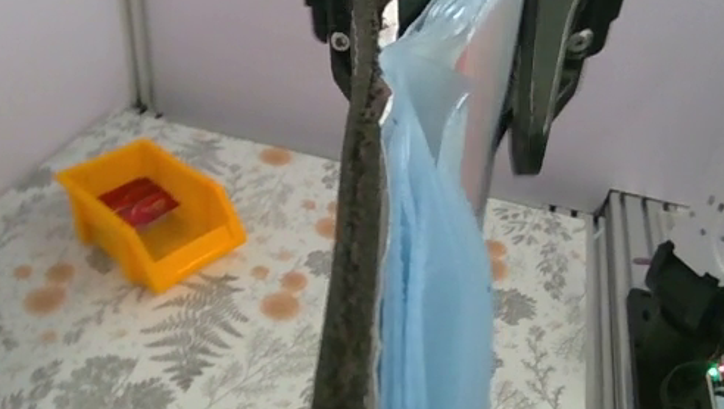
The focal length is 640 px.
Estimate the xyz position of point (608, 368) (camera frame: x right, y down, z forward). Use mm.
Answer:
(250, 167, 642)

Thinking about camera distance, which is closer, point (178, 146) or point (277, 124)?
point (178, 146)

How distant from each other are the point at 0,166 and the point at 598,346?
0.72m

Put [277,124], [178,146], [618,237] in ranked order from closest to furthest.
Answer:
1. [618,237]
2. [178,146]
3. [277,124]

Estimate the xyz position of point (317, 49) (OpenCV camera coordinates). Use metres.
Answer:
(-0.063, -0.219, 0.904)

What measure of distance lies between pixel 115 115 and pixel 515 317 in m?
0.65

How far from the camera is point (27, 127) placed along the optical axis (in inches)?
31.11

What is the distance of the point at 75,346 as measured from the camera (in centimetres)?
59.7

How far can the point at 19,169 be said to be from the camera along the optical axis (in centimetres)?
79.6

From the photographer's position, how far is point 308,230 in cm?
77.3

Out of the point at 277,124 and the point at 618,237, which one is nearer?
the point at 618,237

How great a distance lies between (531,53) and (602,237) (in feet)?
2.47

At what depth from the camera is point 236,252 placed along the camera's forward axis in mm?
727

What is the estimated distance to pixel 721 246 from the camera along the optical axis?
1.686 ft

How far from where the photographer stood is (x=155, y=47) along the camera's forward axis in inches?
38.32

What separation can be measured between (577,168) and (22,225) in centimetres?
72.0

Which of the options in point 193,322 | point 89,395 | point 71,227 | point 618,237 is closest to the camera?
point 89,395

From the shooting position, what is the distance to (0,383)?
557 millimetres

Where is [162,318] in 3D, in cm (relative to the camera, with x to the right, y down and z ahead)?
(-20.1, 11.5, 63.7)

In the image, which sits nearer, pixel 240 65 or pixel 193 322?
pixel 193 322

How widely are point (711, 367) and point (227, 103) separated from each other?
73.9cm

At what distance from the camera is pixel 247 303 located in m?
0.67

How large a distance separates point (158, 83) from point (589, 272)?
2.293 feet
